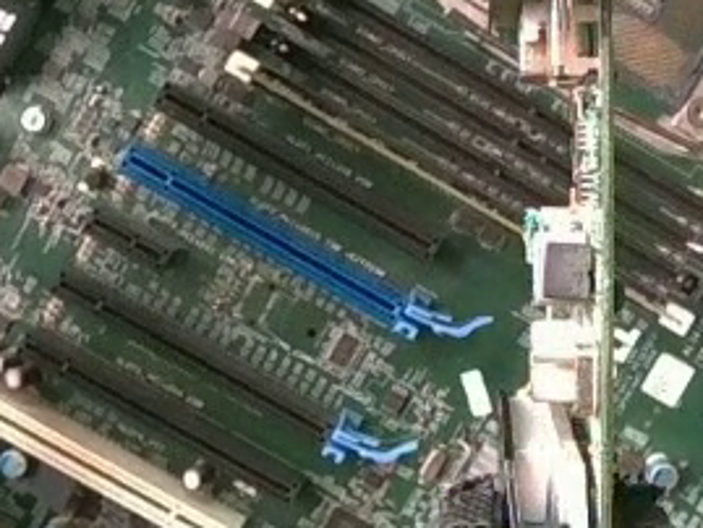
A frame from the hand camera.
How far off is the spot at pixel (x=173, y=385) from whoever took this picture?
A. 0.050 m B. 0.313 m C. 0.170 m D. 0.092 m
B. 0.313 m
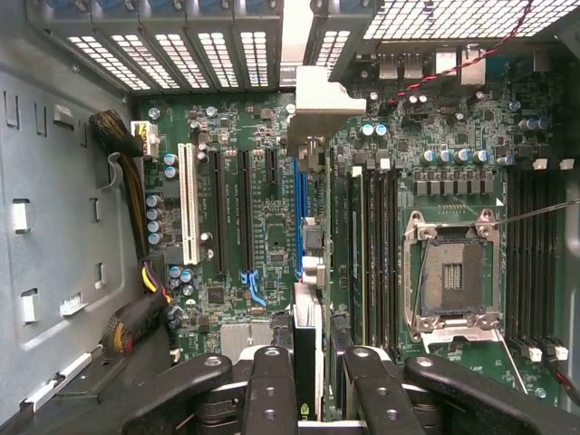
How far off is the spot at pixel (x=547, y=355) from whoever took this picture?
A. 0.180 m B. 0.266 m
B. 0.266 m
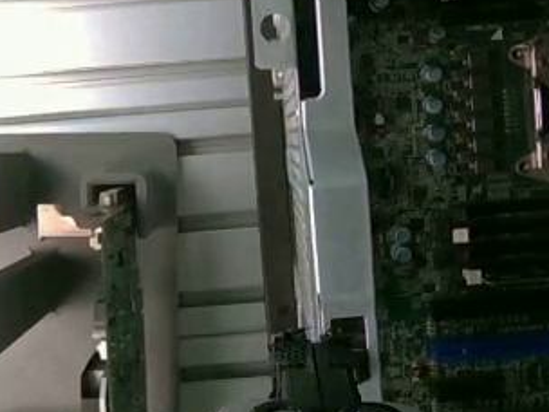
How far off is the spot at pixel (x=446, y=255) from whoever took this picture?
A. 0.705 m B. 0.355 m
B. 0.355 m
